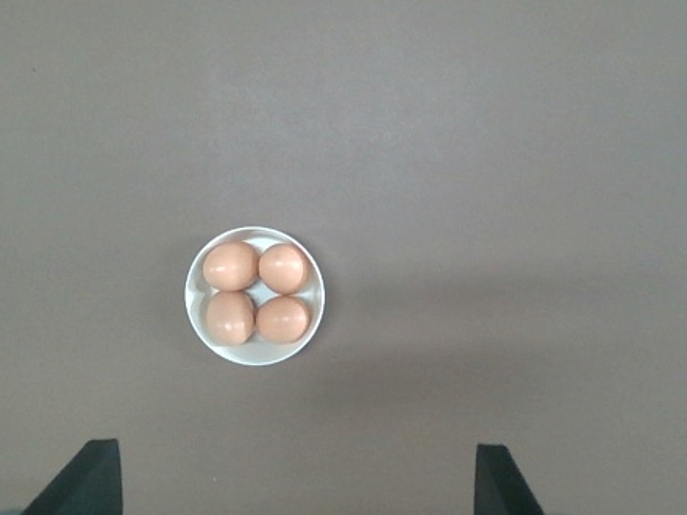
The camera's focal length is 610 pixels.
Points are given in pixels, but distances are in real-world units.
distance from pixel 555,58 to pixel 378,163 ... 7 inches
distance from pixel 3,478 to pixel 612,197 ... 25 inches
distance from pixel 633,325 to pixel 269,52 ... 16 inches
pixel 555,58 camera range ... 21 inches
